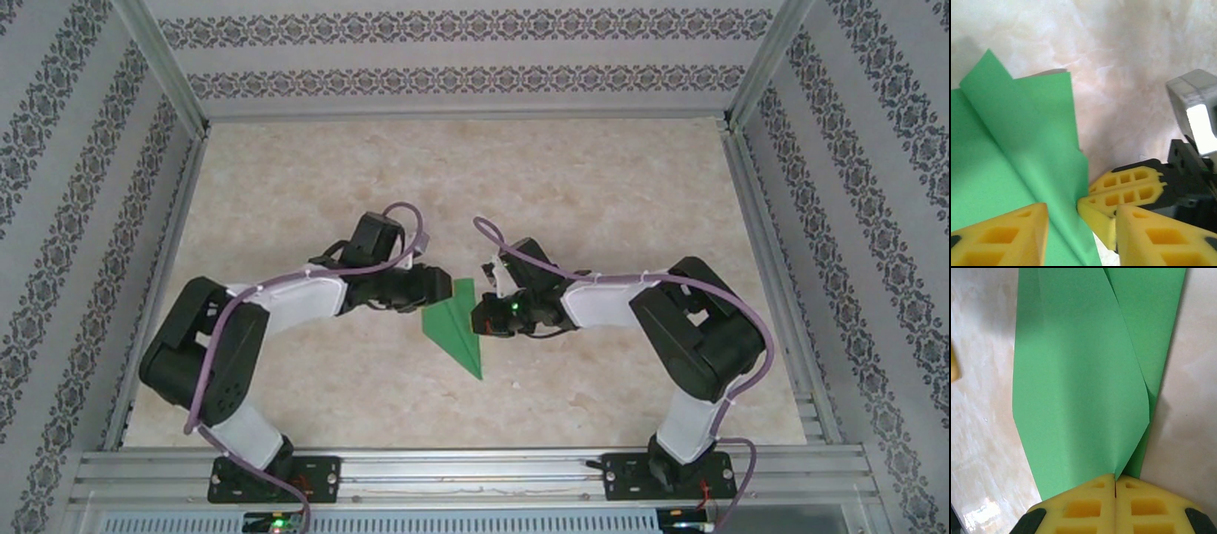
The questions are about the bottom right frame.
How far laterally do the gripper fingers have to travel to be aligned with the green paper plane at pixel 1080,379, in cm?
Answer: 1.5 centimetres left.
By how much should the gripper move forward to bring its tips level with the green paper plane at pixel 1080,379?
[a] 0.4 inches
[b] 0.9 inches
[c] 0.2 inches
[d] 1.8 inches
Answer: [b]
